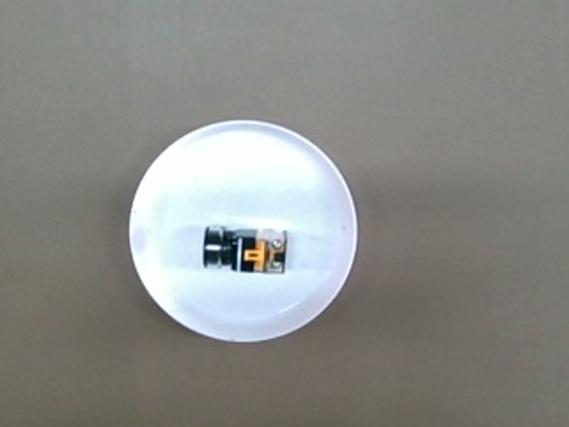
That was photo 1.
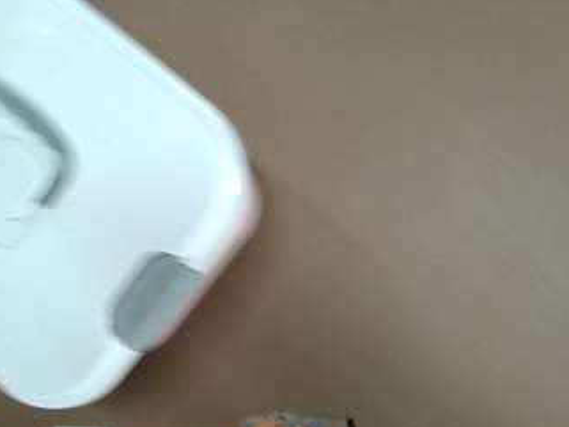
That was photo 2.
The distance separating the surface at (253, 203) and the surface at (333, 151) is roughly 78 mm.
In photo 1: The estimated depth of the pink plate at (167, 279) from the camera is 577 mm.
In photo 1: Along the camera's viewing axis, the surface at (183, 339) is 593 mm out.
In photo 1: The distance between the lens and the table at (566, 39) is 556 mm.
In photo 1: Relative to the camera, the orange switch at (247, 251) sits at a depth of 545 mm.
